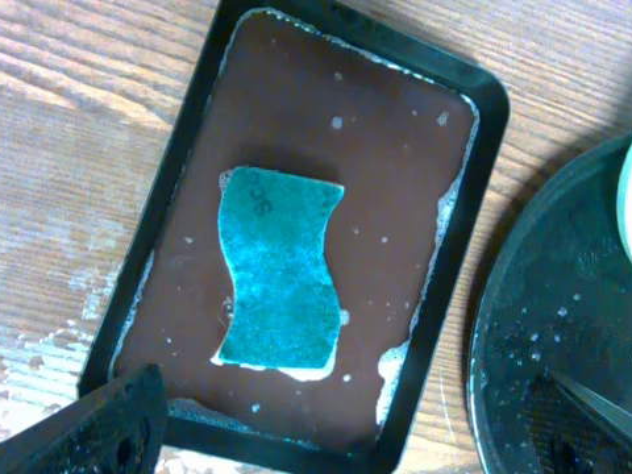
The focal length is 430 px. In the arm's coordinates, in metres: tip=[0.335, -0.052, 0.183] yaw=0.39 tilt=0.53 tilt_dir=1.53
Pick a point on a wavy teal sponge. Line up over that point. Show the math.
Wavy teal sponge: at (279, 269)
Spot straight below the gripper: (279, 300)
Offset right in the picture ≈ -0.001 m
Offset up in the picture ≈ 0.019 m
Picture right, in the arm's axes = (cos(yaw), sin(yaw)) = (cos(0.39), sin(0.39)) = (0.925, 0.380)
Picture up, in the arm's axes = (-sin(yaw), cos(yaw)) = (-0.380, 0.925)
Move = offset right * picture right + offset up * picture up = -0.001 * (0.925, 0.380) + 0.019 * (-0.380, 0.925) = (-0.008, 0.017) m
New position = tip + move = (0.335, -0.052) + (-0.008, 0.017) = (0.327, -0.035) m
Length of the move = sqrt((-0.008)^2 + 0.017^2) = 0.019 m
Lined up already (within 0.02 m)? 0.019 < 0.02, so yes
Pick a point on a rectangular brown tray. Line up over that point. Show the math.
Rectangular brown tray: at (357, 158)
Spot straight below the gripper: (279, 300)
Offset right in the picture ≈ 0.052 m
Offset up in the picture ≈ 0.091 m
Picture right, in the arm's axes = (cos(yaw), sin(yaw)) = (cos(0.39), sin(0.39)) = (0.925, 0.380)
Picture up, in the arm's axes = (-sin(yaw), cos(yaw)) = (-0.380, 0.925)
Move = offset right * picture right + offset up * picture up = 0.052 * (0.925, 0.380) + 0.091 * (-0.380, 0.925) = (0.014, 0.104) m
New position = tip + move = (0.335, -0.052) + (0.014, 0.104) = (0.349, 0.052) m
Length of the move = sqrt(0.014^2 + 0.104^2) = 0.105 m
Lined up already (within 0.02 m)? 0.105 >= 0.02, so no
